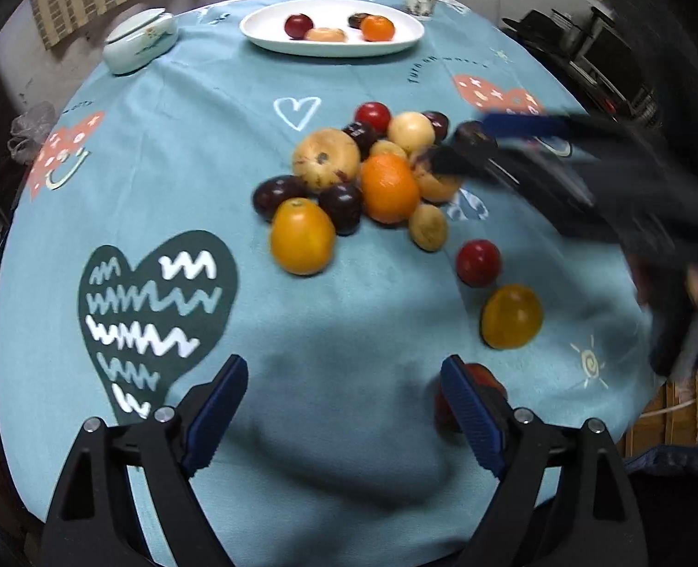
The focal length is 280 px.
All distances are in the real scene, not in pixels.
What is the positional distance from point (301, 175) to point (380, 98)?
0.139m

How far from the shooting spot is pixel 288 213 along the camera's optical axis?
0.143 meters

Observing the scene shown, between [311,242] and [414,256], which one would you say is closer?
[311,242]

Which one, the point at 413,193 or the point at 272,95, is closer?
the point at 413,193

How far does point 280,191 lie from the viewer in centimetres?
15.8

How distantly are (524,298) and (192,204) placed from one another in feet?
0.745

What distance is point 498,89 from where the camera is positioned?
0.880 feet

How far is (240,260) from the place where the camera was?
16.8 centimetres

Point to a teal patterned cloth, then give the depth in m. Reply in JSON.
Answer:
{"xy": [159, 173], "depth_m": 0.183}

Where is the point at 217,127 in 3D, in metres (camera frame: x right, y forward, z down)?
(-0.116, 0.203, -0.137)

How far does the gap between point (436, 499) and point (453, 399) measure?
0.087 metres

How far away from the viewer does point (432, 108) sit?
23.4cm

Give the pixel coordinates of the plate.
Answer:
[269, 35]

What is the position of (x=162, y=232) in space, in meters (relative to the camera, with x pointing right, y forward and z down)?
(-0.132, 0.167, -0.036)

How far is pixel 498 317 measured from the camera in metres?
0.145

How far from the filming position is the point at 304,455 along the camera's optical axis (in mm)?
133

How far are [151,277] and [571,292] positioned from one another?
12.52 inches

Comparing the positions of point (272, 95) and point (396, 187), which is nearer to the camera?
point (396, 187)

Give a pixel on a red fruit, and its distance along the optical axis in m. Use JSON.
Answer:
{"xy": [477, 262], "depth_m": 0.159}

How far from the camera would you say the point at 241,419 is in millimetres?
136
